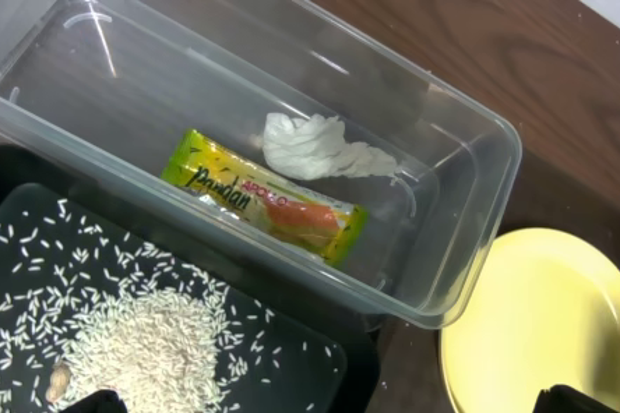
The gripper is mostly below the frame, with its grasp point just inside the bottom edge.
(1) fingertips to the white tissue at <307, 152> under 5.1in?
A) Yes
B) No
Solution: B)
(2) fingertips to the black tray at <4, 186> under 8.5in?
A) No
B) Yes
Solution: A)
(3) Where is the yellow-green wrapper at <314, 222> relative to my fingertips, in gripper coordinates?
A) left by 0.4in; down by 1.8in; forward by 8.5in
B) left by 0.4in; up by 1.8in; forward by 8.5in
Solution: A)
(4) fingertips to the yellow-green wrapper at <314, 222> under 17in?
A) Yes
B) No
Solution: A)
